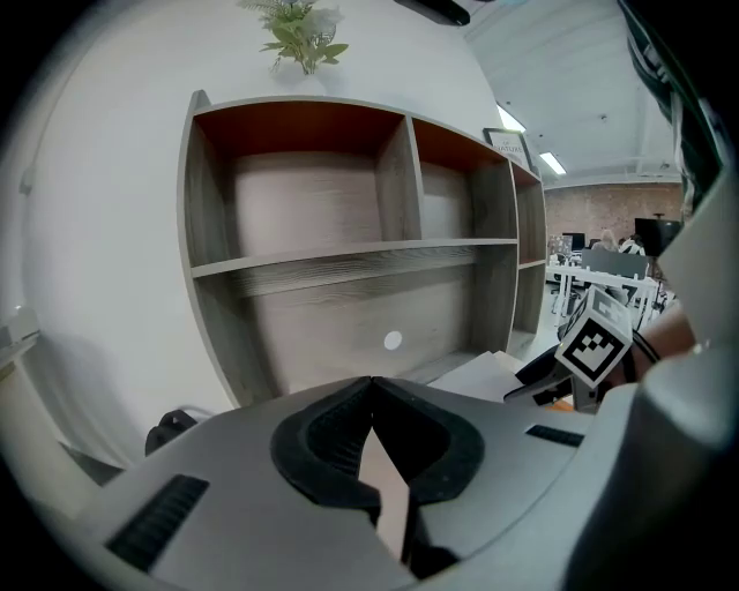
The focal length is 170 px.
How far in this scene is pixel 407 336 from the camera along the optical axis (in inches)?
17.52

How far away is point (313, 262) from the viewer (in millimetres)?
313

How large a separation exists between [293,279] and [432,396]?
0.986ft

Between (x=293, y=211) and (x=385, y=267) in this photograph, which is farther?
(x=385, y=267)

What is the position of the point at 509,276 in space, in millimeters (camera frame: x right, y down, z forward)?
(374, -47, 398)

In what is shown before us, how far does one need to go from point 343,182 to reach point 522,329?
820mm

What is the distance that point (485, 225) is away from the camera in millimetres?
437

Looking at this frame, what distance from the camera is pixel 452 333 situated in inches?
20.13

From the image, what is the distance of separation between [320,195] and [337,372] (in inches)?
15.34

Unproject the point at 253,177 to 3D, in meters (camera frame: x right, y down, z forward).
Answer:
(-0.221, -0.220, 0.257)

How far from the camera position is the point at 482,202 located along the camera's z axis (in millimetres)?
425

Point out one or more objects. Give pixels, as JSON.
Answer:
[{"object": "plant", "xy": [304, 28]}]

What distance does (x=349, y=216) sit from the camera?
13.30 inches

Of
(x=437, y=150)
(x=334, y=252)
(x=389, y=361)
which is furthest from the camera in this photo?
(x=389, y=361)

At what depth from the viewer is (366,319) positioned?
391 mm

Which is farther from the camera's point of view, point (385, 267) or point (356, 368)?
point (356, 368)

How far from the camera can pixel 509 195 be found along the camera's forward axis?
34.5 cm

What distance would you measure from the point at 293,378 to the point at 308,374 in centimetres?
3.5
